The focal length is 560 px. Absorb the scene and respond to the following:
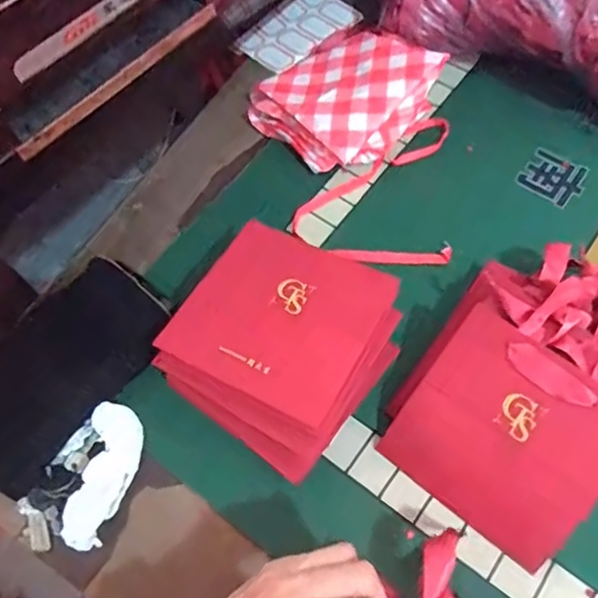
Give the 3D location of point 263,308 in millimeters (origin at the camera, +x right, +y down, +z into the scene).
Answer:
(-28, 7, 437)

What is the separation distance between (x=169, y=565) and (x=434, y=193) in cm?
42.5

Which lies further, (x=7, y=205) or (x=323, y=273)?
(x=7, y=205)

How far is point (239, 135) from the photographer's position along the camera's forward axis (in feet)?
1.938

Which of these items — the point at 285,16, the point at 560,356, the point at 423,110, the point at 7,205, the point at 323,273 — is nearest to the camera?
the point at 560,356

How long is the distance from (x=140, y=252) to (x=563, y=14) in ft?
1.453

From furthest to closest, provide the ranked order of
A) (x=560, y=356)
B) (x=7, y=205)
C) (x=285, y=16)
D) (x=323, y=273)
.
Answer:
(x=285, y=16) → (x=7, y=205) → (x=323, y=273) → (x=560, y=356)

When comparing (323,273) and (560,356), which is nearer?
(560,356)

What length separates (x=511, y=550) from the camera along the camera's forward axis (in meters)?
0.405

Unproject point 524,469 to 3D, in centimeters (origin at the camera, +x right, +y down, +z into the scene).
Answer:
(16.0, 12.1, 40.1)

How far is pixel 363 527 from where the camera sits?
427mm

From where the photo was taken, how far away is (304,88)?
0.591 metres

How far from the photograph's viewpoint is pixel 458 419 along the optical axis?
0.420 metres

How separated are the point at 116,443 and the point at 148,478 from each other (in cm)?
3.8

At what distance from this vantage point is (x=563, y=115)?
578 millimetres

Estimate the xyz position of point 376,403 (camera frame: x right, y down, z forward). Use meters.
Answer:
(0.064, 0.087, 0.467)

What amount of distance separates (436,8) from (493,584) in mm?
519

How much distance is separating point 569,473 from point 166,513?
0.978 feet

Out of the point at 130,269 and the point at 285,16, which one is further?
the point at 285,16

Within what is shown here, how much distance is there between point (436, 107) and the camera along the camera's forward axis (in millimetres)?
597

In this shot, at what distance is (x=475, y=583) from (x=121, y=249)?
0.418 metres

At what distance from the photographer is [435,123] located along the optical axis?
581mm

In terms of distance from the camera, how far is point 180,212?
22.28 inches
